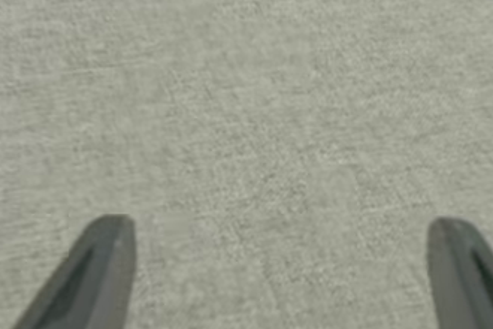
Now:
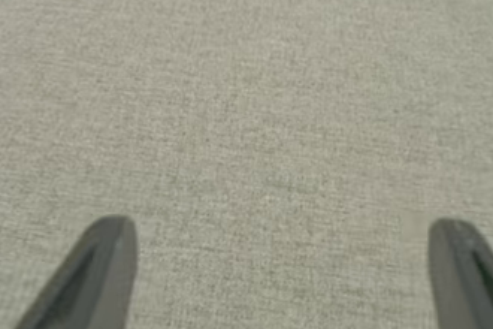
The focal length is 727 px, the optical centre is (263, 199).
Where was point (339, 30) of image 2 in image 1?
out of view
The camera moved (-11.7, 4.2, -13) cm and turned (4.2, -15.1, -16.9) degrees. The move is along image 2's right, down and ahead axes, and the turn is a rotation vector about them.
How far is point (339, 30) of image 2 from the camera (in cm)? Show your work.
Same point in image 1: out of view, so can't triangulate
Estimated depth ≈ 29.9 cm
